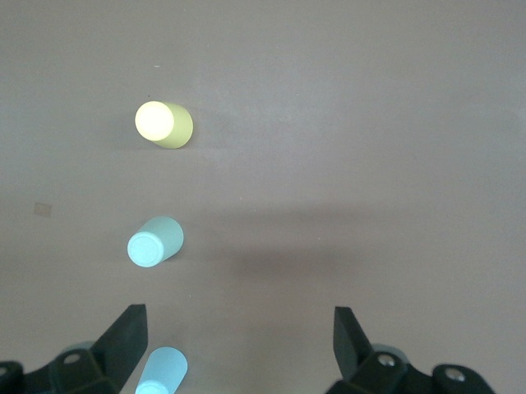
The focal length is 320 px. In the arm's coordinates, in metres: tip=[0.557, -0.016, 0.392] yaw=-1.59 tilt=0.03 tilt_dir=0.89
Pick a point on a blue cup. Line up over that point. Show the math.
Blue cup: pixel (158, 240)
Going straight down, the gripper lands at: (261, 209)
Offset right in the picture ≈ -0.155 m
Offset up in the picture ≈ -0.034 m
Picture right, in the arm's axes = (cos(yaw), sin(yaw)) = (cos(-1.59), sin(-1.59)) = (-0.019, -1.000)
Picture up, in the arm's axes = (-sin(yaw), cos(yaw)) = (1.000, -0.019)
Move = offset right × picture right + offset up × picture up = -0.155 × (-0.019, -1.000) + (-0.034) × (1.000, -0.019) = (-0.031, 0.156) m
Goal = tip + move = (0.557, -0.016) + (-0.031, 0.156) = (0.526, 0.140) m
Length of the move = √((-0.031)² + 0.156²) = 0.159 m
Lined up to begin with (within 0.02 m)? 0.159 ≥ 0.02, so no
